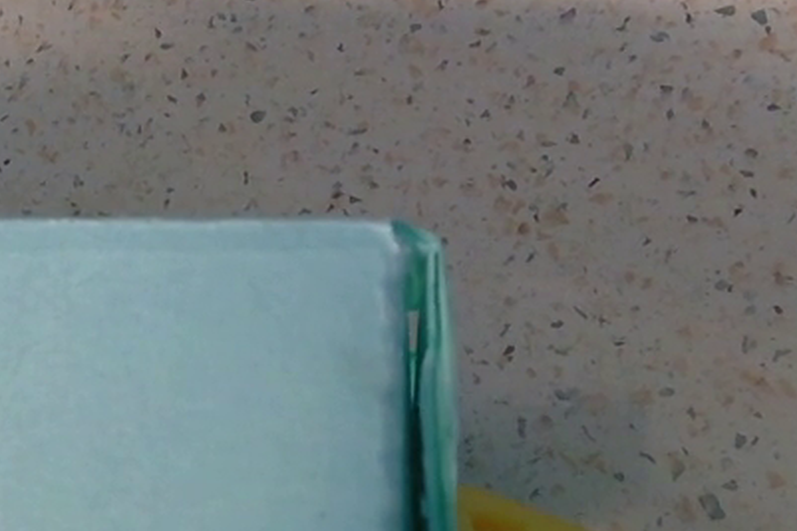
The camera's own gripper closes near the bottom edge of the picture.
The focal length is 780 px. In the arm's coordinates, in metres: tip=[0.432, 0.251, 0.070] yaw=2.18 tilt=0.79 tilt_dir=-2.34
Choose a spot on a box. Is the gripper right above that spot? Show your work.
Box: at (82, 462)
Going straight down, the gripper lands at: (408, 525)
Offset right in the image ~ -0.015 m
Offset up in the image ~ 0.005 m
Image right, in the arm's axes = (cos(yaw), sin(yaw)) = (cos(2.18), sin(2.18)) = (-0.572, 0.820)
Image up, in the arm's axes = (-sin(yaw), cos(yaw)) = (-0.820, -0.572)
Move = offset right * image right + offset up * image up = -0.015 * (-0.572, 0.820) + 0.005 * (-0.820, -0.572) = (0.004, -0.015) m
Target = tip + move = (0.432, 0.251) + (0.004, -0.015) = (0.436, 0.236) m
Length of the move = sqrt(0.004**2 + (-0.015)**2) = 0.016 m
Lined up (within 0.02 m)? 0.016 < 0.02, so yes
